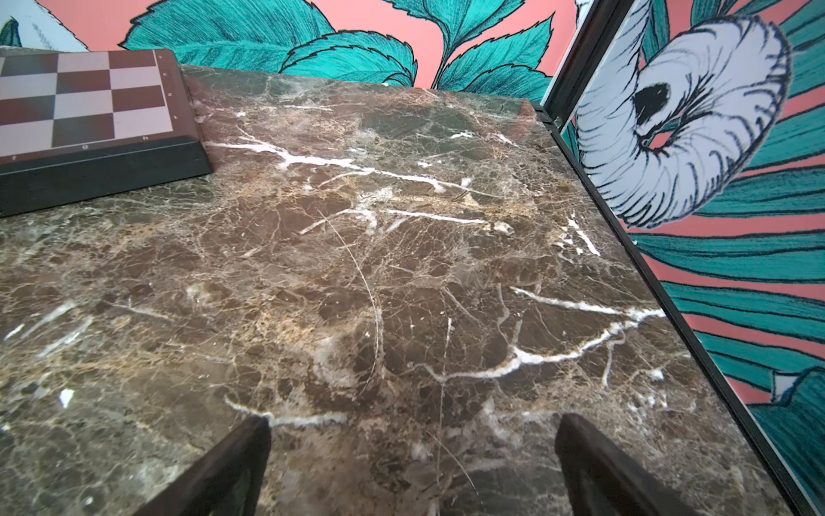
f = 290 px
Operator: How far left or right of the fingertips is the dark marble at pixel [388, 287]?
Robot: Left by 0.015 meters.
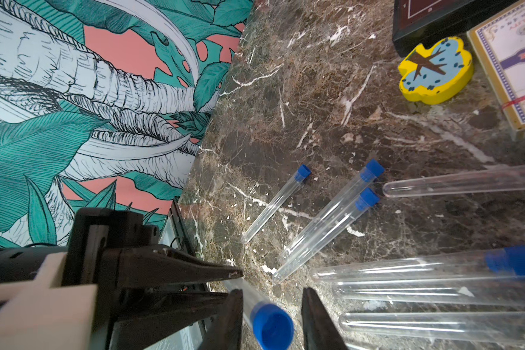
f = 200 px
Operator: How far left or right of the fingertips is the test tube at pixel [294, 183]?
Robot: Right by 0.033 meters.
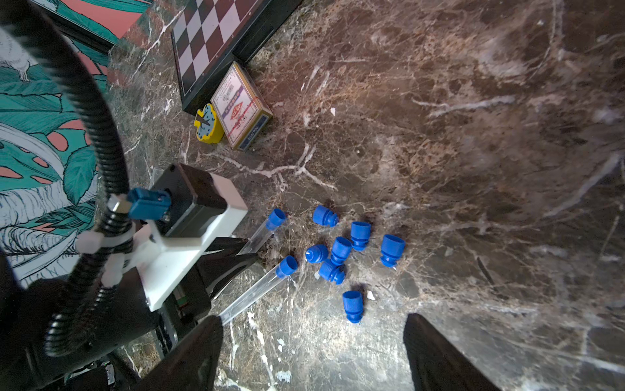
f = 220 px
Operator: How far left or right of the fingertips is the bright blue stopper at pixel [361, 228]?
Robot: Right by 0.040 meters.
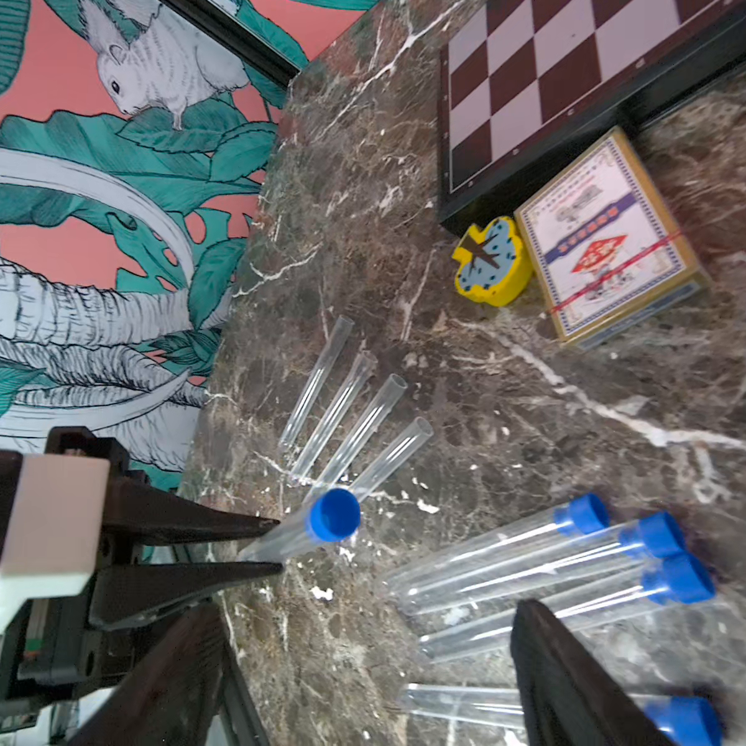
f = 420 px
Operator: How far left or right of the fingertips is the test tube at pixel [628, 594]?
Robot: Right by 0.112 meters.
